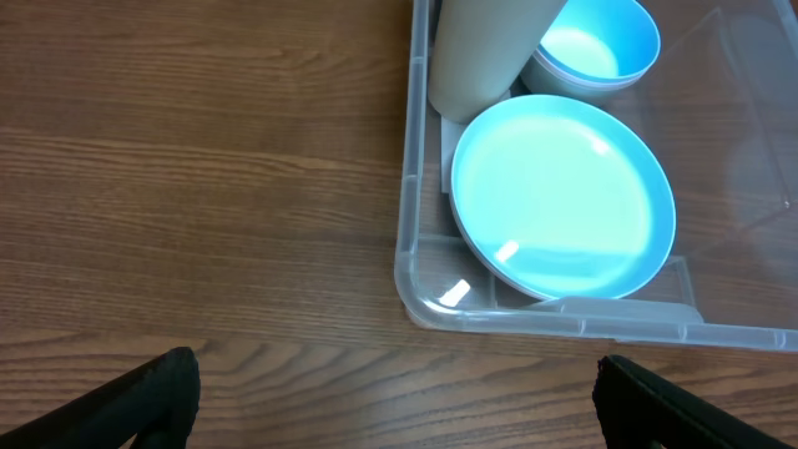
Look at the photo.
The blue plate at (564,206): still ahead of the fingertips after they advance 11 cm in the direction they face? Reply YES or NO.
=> YES
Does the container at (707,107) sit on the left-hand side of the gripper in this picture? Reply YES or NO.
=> NO
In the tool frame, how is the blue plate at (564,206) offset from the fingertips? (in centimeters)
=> 14.0 cm to the right; 6.4 cm down; 24.5 cm forward
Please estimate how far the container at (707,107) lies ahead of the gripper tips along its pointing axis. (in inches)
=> ~11.7 in
